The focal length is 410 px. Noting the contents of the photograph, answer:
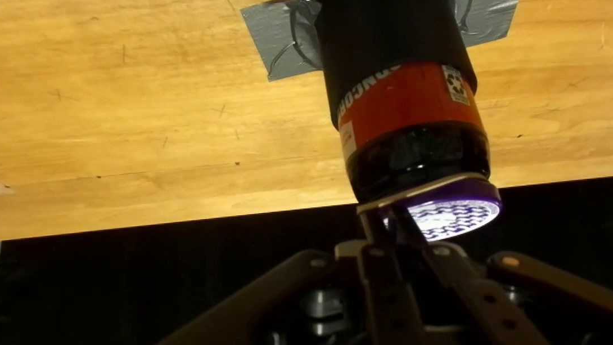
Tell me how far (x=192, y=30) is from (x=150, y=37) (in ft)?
0.088

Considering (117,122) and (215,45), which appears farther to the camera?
(117,122)

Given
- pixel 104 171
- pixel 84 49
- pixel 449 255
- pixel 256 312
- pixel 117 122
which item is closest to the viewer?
pixel 256 312

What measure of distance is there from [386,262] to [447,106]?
97 millimetres

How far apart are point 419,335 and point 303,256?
0.046 meters

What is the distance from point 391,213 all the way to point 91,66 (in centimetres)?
22.5

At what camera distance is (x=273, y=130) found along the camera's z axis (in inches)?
14.73

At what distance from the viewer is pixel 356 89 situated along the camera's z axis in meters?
0.202

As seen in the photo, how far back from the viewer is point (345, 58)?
0.213 m

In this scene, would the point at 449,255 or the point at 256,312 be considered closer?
the point at 256,312

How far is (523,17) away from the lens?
0.921 feet

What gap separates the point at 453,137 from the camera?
18.5 centimetres

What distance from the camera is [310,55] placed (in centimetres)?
28.3

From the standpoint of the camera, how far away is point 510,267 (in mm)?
117

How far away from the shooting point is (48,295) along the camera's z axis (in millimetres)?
793

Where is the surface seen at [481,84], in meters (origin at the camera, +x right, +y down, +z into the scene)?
(0.147, -0.074, 0.346)

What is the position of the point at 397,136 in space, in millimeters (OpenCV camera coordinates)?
(41, -16, 184)

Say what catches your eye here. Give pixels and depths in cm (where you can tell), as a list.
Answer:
- tan elastic band (428, 188)
- black holder (386, 28): 20.6 cm
